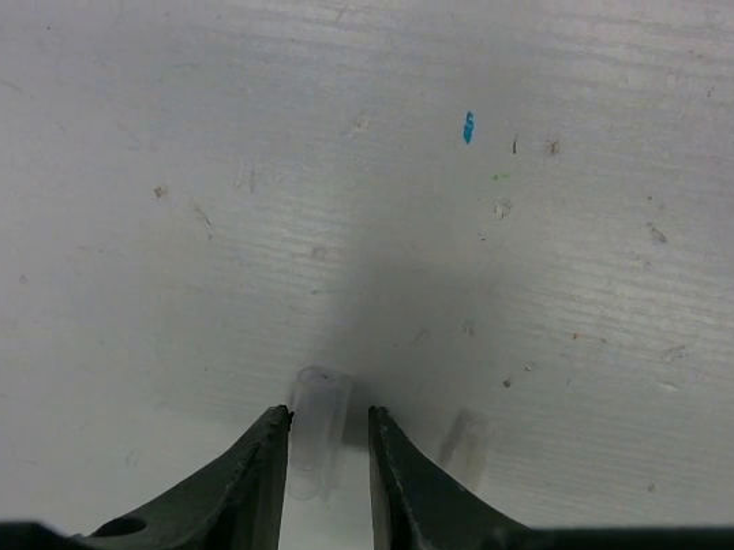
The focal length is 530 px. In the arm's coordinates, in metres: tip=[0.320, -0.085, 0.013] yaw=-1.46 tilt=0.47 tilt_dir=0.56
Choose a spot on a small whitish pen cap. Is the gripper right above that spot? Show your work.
Small whitish pen cap: pixel (322, 389)
Where the gripper would land: (339, 412)
Gap right in the image ≈ -0.004 m
Gap up in the image ≈ 0.008 m
Image right, in the arm's axes = (cos(yaw), sin(yaw)) = (cos(-1.46), sin(-1.46)) = (0.111, -0.994)
Image up, in the arm's axes = (-sin(yaw), cos(yaw)) = (0.994, 0.111)
Move = gap right · image right + gap up · image up = -0.004 · (0.111, -0.994) + 0.008 · (0.994, 0.111) = (0.008, 0.005) m
New position = tip + move = (0.320, -0.085) + (0.008, 0.005) = (0.328, -0.080) m
Distance to move = √(0.008² + 0.005²) = 0.009 m
Lined up (within 0.02 m)? 0.009 < 0.02, so yes
